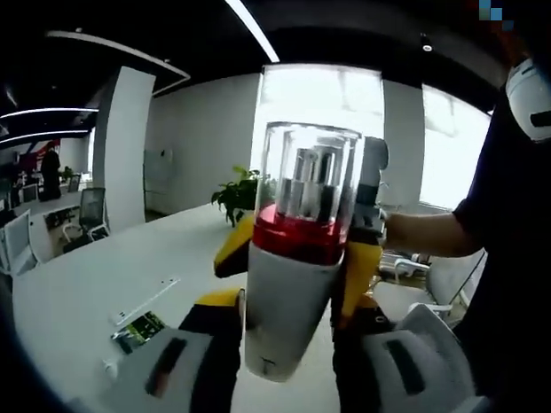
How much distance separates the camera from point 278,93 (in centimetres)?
233.1

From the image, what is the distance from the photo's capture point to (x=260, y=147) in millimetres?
2532

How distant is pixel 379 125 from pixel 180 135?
10.234ft

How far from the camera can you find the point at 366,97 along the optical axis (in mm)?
1998

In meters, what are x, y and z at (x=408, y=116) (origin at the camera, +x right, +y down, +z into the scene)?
(1.795, -1.234, 1.845)

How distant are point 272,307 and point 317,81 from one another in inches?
109.88

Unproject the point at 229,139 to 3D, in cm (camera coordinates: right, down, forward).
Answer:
(-68.5, -98.8, 258.8)

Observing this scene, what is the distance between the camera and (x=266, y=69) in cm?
228.7

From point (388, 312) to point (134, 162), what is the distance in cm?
338.2

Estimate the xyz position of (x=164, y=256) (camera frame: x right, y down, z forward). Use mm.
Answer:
(-464, 207, 663)

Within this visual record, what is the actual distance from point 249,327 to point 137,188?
312.8cm

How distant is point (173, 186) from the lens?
9.814ft

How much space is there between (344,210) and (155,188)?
12.697 ft

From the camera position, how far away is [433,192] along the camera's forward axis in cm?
193.2

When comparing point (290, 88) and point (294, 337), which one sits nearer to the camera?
point (294, 337)

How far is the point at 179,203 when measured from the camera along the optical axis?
3010mm

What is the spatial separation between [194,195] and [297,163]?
3.14 m

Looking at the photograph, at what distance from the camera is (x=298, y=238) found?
66 millimetres

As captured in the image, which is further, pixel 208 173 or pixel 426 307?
pixel 208 173

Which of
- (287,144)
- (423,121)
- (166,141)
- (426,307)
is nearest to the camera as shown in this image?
(287,144)

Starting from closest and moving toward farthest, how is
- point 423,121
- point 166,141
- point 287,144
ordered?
point 287,144 < point 423,121 < point 166,141

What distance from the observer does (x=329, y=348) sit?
1.094ft

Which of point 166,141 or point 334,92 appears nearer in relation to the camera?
point 334,92
